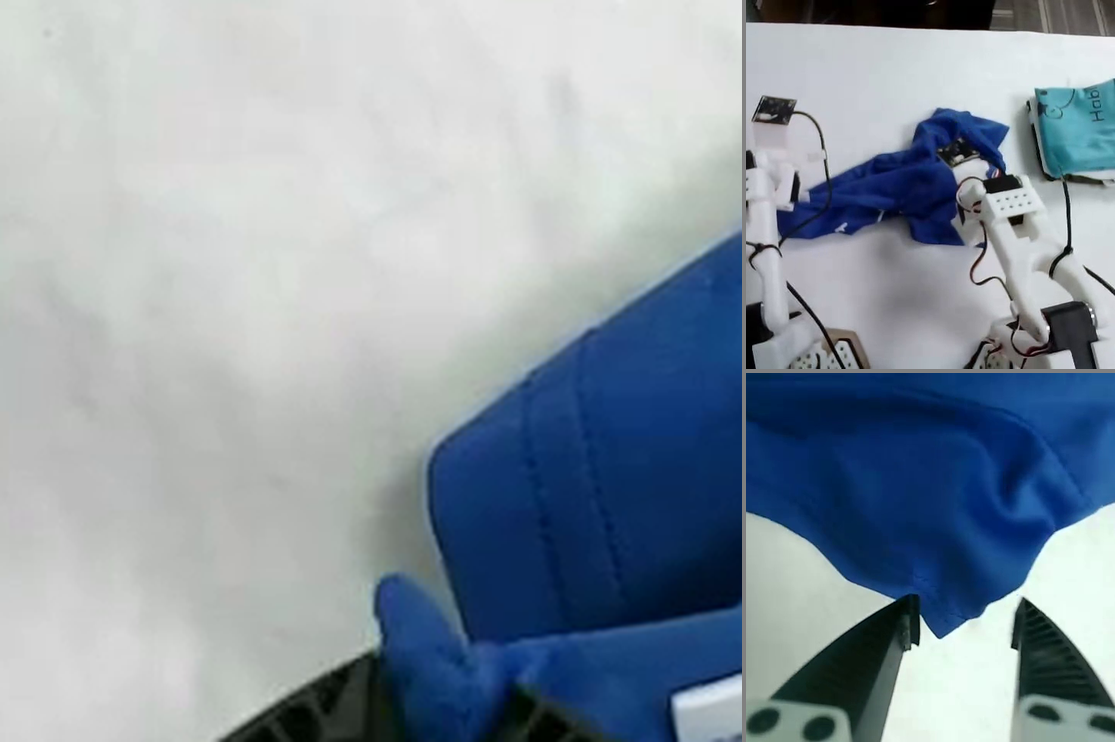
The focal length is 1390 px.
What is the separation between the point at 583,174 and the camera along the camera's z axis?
170 millimetres

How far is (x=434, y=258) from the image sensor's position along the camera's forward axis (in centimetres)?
17.4

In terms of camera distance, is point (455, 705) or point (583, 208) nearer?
point (455, 705)

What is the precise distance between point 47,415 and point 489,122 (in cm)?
6.8

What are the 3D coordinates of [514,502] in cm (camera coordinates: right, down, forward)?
(1.7, 1.6, 16.9)

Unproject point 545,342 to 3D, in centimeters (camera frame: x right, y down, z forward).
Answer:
(2.2, -0.4, 17.3)

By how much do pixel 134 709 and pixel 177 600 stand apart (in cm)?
1.6

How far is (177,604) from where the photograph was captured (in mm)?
185

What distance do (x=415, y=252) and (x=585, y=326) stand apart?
0.075 ft

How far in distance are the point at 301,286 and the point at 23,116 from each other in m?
0.040

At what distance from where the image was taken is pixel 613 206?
17.0 cm

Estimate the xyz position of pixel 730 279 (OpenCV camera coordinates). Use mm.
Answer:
(42, -11, 163)

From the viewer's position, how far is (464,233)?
0.569 ft

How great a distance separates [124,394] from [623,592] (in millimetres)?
68

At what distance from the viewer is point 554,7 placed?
169mm

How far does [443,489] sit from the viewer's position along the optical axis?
0.173 m

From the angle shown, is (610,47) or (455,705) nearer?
(455,705)

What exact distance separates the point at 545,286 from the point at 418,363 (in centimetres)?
1.9

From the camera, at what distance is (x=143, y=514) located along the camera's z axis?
184mm

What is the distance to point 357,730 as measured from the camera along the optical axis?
119 mm

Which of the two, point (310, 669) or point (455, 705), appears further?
point (310, 669)
